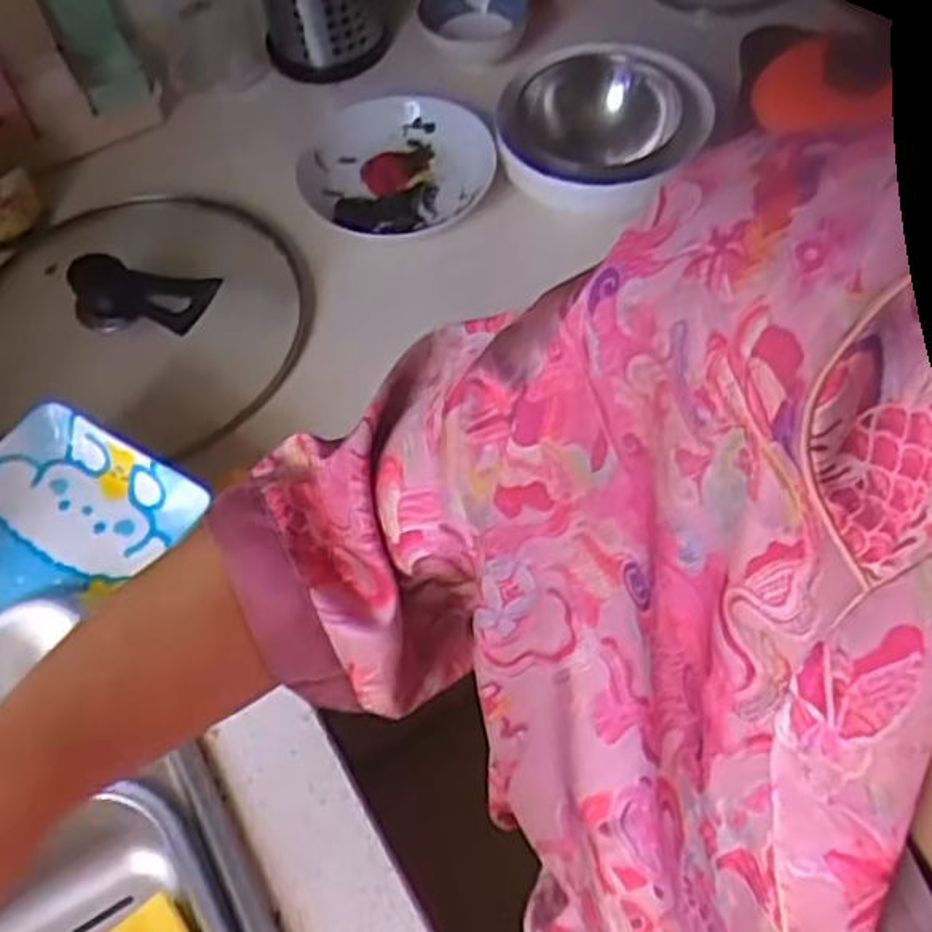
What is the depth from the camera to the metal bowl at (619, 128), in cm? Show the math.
Edges: (495, 125), (714, 125)
True span parallel to the image plane ≈ 19.7 cm
Span in the image = 714 - 495 = 219 px
Focal length ≈ 970 px
Depth = focal length * true span / span in the image = 970 * 19.7 / 219 = 87.3 cm
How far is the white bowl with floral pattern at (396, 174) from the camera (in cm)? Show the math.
Edges: (296, 165), (497, 165)
True span parallel to the image plane ≈ 19.2 cm
Span in the image = 497 - 296 = 201 px
Depth = focal length * true span / span in the image = 970 * 19.2 / 201 = 92.7 cm
